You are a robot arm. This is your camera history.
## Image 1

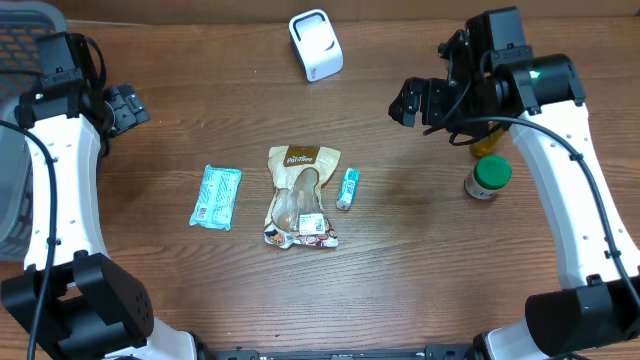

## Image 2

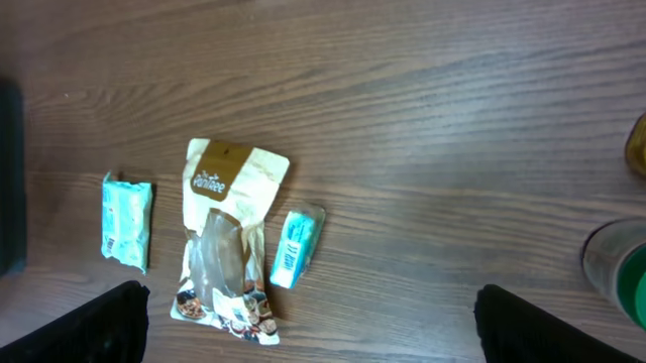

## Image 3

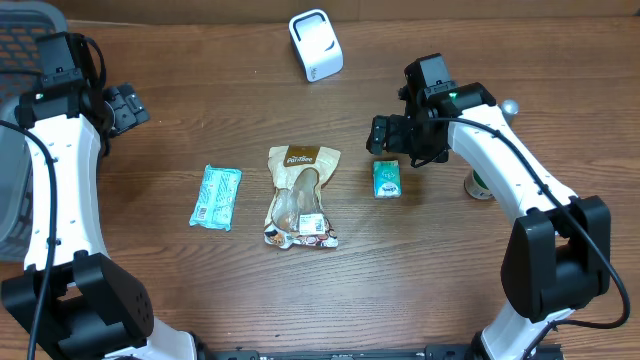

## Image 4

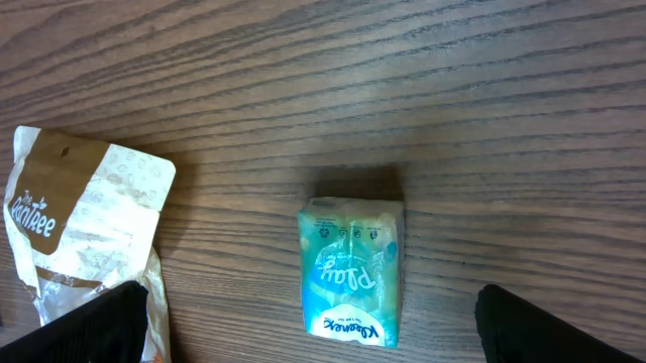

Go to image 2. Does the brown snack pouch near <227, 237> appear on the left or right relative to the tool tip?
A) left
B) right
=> A
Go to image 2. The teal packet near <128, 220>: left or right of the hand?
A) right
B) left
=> B
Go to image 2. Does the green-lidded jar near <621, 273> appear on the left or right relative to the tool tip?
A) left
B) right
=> B
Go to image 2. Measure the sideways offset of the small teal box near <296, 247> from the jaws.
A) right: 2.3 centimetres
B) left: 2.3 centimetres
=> B
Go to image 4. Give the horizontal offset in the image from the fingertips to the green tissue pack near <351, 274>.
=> right: 1.3 centimetres
